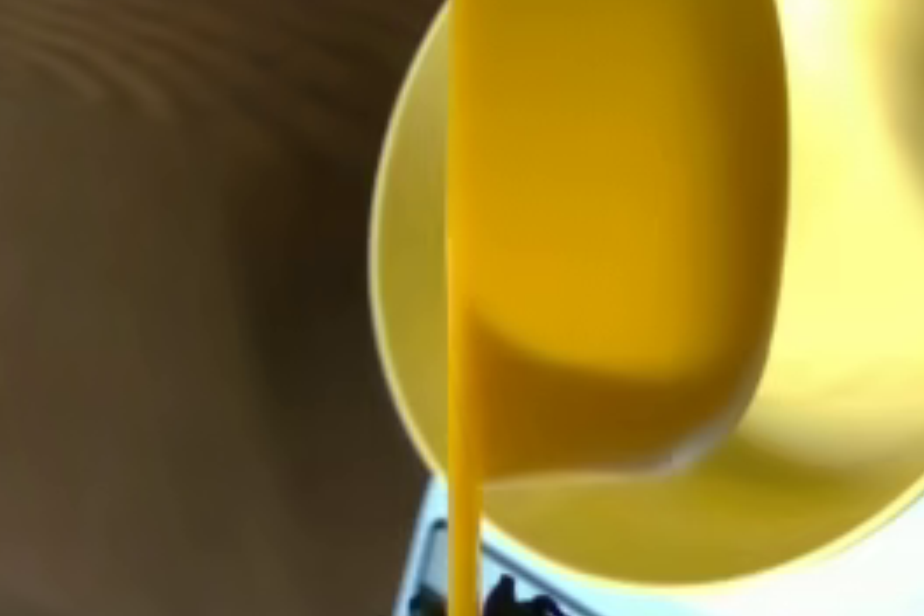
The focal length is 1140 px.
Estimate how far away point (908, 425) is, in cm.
17.7
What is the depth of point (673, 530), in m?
0.17
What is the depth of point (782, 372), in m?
0.19
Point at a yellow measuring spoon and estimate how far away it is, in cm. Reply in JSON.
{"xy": [614, 75], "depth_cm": 9.7}
